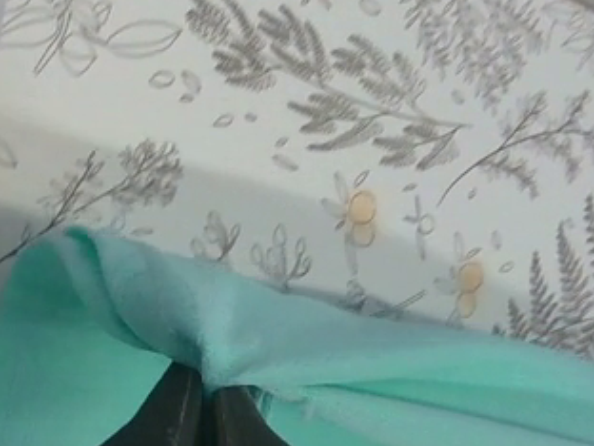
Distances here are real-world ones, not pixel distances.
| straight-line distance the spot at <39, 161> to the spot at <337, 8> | 10.3 centimeters |
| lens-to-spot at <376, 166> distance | 24.4 centimeters |
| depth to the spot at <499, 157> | 27.9 centimeters |
